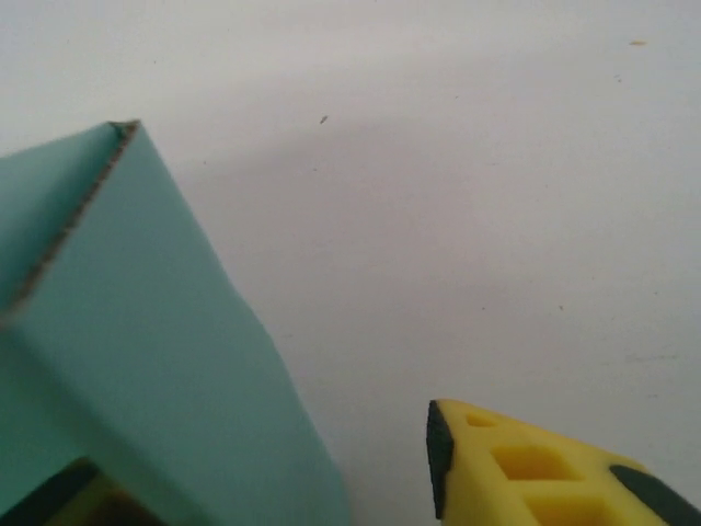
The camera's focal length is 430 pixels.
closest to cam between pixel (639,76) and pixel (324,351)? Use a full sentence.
Of pixel (324,351) and pixel (639,76), the one nearer the lens is pixel (324,351).
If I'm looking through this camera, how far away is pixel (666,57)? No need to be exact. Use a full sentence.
The photo places pixel (666,57) at a depth of 0.17 m.
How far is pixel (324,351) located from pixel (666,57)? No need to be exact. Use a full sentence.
The actual distance between pixel (324,351) and pixel (666,57) is close to 0.17 m.
